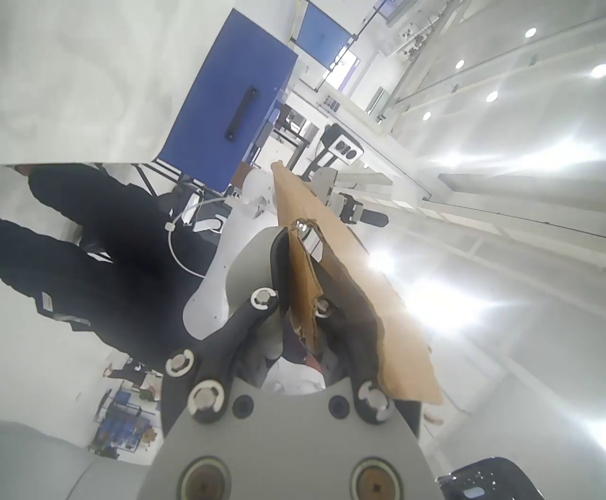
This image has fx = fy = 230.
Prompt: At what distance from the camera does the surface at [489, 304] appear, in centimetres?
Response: About 457.7 centimetres

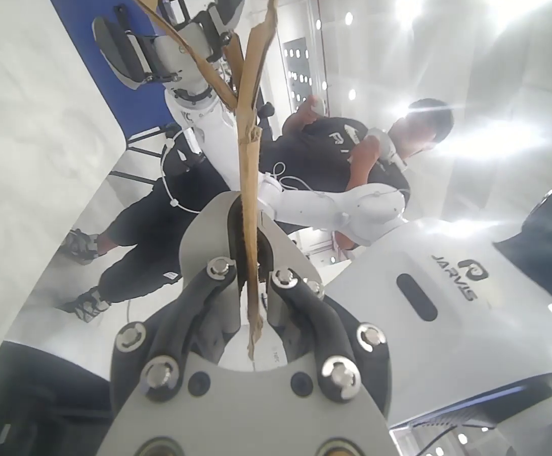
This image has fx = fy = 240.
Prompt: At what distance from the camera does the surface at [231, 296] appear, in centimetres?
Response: About 8.8 centimetres

